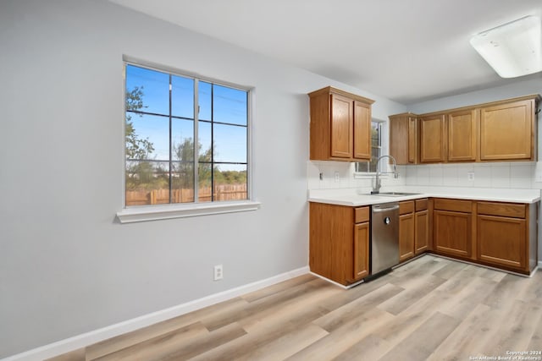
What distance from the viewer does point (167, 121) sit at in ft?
7.29

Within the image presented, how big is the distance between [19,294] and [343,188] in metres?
3.22

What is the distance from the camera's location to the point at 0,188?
1.55 metres

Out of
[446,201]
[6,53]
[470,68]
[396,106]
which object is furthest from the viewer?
[396,106]

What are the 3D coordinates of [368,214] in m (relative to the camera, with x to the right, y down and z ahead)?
(1.05, 0.36, 2.79)

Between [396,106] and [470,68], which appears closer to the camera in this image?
[470,68]

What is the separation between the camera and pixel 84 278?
1786mm

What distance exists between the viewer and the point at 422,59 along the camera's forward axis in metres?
2.79

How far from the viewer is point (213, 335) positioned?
6.29ft

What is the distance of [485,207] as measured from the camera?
321cm

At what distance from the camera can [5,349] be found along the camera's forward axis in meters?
1.57

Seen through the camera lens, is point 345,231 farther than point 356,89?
No

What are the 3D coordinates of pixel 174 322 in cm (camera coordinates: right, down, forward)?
(-77, 113, 208)

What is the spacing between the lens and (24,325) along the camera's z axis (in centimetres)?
162

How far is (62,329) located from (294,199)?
87.1 inches

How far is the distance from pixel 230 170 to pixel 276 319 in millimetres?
1393

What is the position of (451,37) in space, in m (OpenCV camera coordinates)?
(1.62, -1.28, 2.33)

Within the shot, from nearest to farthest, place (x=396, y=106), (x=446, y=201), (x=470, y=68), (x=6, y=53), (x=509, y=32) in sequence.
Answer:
(x=6, y=53) < (x=509, y=32) < (x=470, y=68) < (x=446, y=201) < (x=396, y=106)

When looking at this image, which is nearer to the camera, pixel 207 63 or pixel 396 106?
pixel 207 63

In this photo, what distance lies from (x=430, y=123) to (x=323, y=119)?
2170 mm

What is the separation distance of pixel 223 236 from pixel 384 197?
6.43 ft

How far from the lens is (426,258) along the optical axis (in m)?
3.69

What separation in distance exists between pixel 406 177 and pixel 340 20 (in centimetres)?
336
